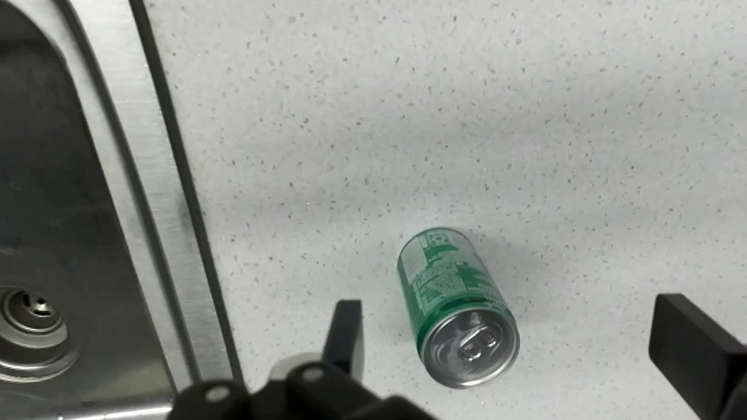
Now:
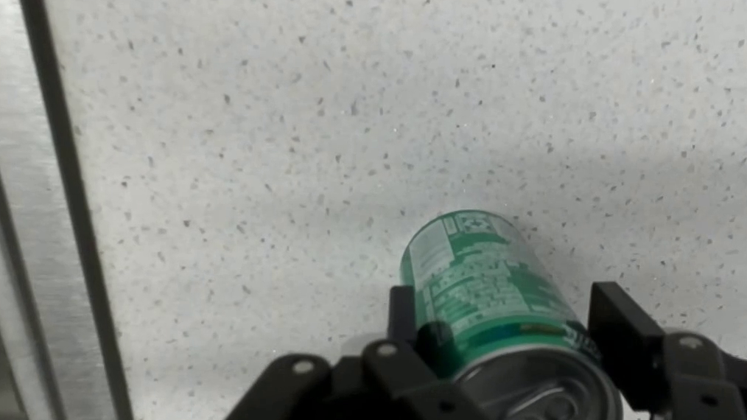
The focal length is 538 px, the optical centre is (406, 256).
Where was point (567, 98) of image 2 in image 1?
[492, 158]
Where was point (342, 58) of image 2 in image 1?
[356, 153]
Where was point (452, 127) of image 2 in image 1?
[425, 183]
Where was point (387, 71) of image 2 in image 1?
[383, 156]
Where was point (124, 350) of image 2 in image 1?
[235, 338]
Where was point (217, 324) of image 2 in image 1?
[292, 316]
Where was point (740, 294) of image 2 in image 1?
[618, 259]
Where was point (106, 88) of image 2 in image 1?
[219, 187]
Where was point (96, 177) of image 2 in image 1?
[214, 238]
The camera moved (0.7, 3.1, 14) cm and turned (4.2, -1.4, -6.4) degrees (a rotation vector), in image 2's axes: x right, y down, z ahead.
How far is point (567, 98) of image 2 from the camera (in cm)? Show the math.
Match in image 1: (492, 158)
Lens distortion: small
With the camera's turn undone = (492, 158) rotated by (-4.2, 1.4, 6.4) degrees = (513, 209)
Parallax in y = 209 - 98 = 111 px
Pixels from centre = 209 - 256 = -47 px
Depth = (focal length * move down - pixels from centre * move ahead) / parallax = (538 * 3.1 - (-47) * 14) / 111 = (1667.8 - (-658)) / 111 = 2325.8 / 111 = 21.0 cm
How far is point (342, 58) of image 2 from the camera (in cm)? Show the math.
Match in image 1: (356, 153)
Lens distortion: small
With the camera's turn undone = (356, 153) rotated by (-4.2, 1.4, 6.4) degrees = (379, 189)
Parallax in y = 189 - 58 = 131 px
Pixels from centre = 189 - 256 = -67 px
Depth = (focal length * move down - pixels from centre * move ahead) / parallax = (538 * 3.1 - (-67) * 14) / 131 = (1667.8 - (-938)) / 131 = 2605.8 / 131 = 19.9 cm
